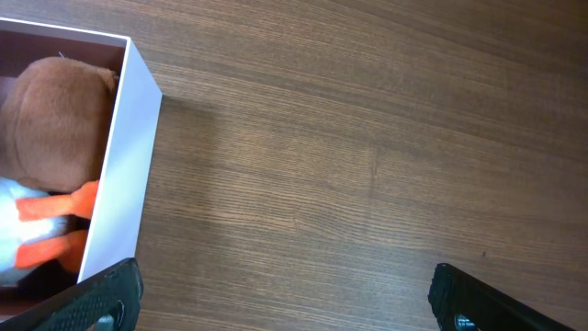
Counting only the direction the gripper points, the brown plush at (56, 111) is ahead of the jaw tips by one hundred twenty-four millimetres.
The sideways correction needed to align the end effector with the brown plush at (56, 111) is one hundred sixty millimetres to the left.
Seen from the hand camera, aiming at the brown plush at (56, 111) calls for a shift up.
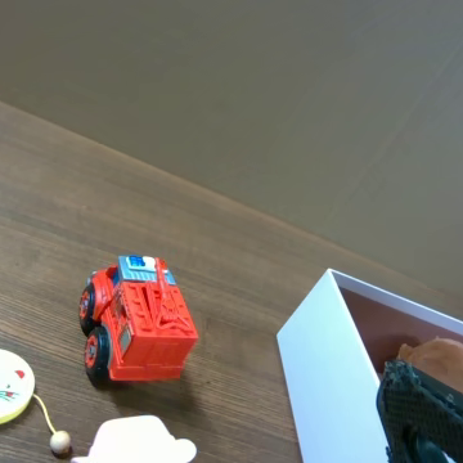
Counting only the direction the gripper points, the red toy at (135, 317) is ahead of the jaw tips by one hundred thirty-nine millimetres.
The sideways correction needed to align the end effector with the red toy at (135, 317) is twenty-eight millimetres to the left.
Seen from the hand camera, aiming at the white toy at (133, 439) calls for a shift down.
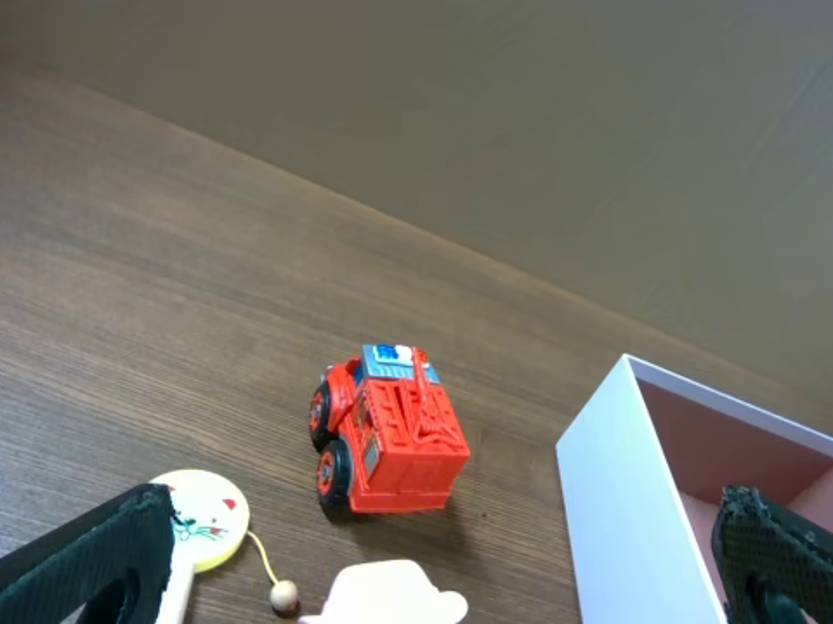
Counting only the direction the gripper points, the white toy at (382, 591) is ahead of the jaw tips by seventy-nine millimetres.
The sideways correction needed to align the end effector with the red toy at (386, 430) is twenty-eight millimetres to the left.
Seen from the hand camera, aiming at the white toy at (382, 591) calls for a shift down.
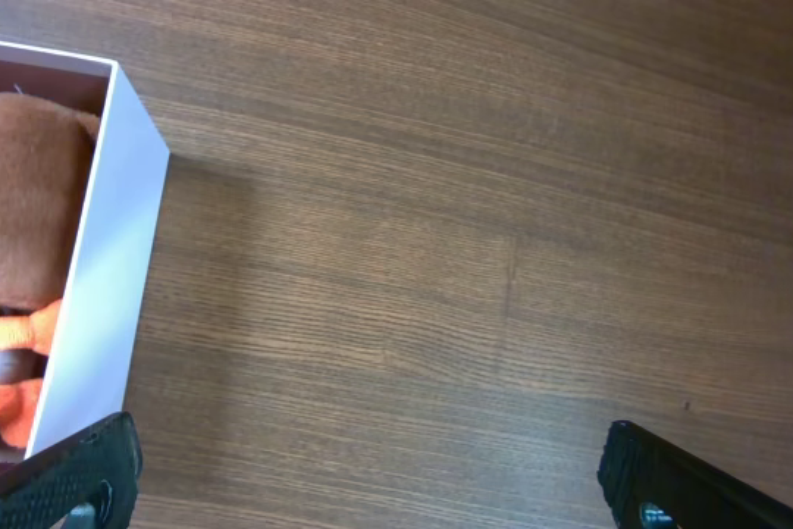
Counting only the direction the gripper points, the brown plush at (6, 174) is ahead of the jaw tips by one hundred twenty-six millimetres.
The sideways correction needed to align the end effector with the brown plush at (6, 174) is one hundred sixty millimetres to the left.
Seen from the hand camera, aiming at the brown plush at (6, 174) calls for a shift up.
